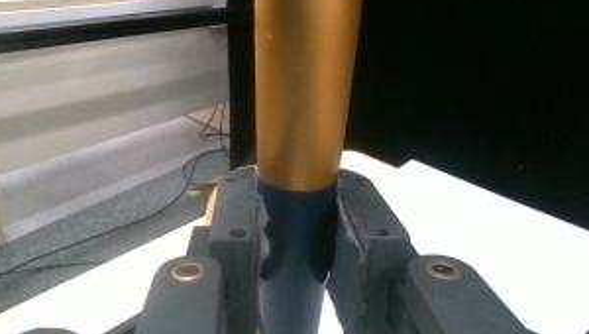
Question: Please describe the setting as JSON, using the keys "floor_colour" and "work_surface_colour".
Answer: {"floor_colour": "grey", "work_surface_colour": "white"}

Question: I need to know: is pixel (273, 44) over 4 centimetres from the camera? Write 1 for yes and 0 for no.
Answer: 1

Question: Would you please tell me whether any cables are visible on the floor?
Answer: Yes, there are.

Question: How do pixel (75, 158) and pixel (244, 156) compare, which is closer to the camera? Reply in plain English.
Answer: Depth-wise, of pixel (75, 158) and pixel (244, 156), the nearer is pixel (244, 156).

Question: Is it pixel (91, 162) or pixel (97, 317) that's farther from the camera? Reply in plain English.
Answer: Measured from the camera, the farther of pixel (91, 162) and pixel (97, 317) is pixel (91, 162).

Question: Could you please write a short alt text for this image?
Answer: A dark robotic gripper holds an upright cylindrical object with a shiny orange-gold upper part and a dark lower part.

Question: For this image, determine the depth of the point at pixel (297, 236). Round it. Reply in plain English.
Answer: The camera sees the point at pixel (297, 236) at a depth of 9 centimetres.

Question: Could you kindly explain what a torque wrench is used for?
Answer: A torque wrench is used to tighten a bolt or nut to a specific torque.

